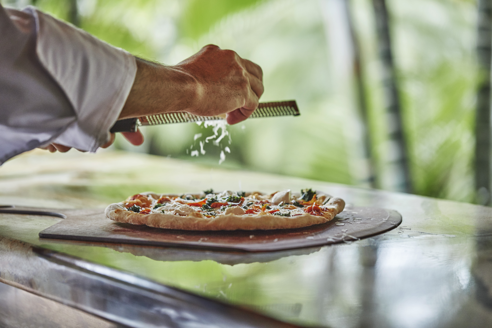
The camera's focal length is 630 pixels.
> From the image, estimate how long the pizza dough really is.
28.4cm
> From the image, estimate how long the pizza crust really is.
25.4cm
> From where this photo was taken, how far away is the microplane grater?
86.3cm
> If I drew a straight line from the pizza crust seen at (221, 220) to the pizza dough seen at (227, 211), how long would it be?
5.2cm
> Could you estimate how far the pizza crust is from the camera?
67.7cm
